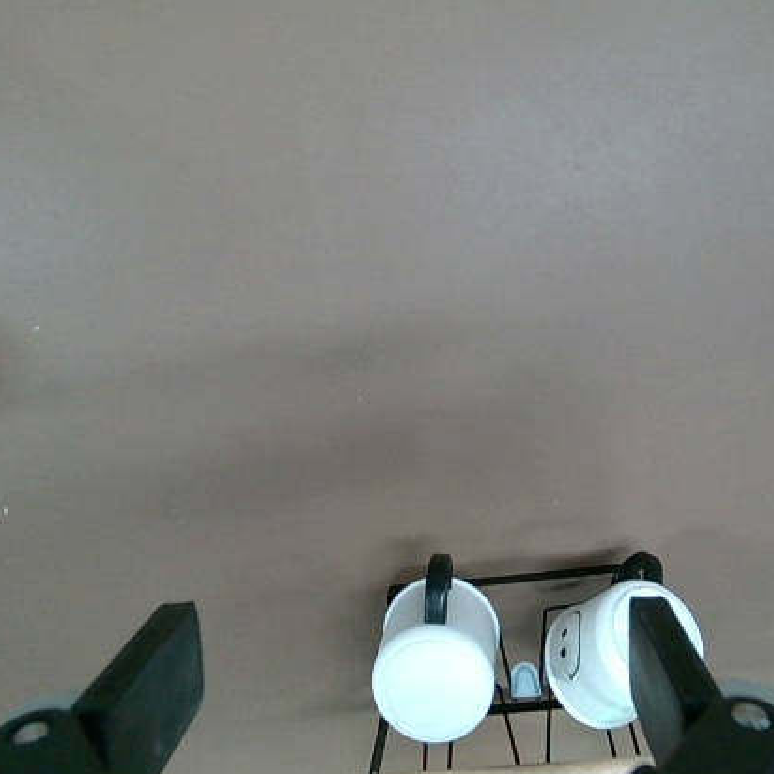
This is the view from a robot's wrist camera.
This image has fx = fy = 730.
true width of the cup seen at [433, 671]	7.8cm
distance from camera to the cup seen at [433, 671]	49.8cm
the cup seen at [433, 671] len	11.4cm
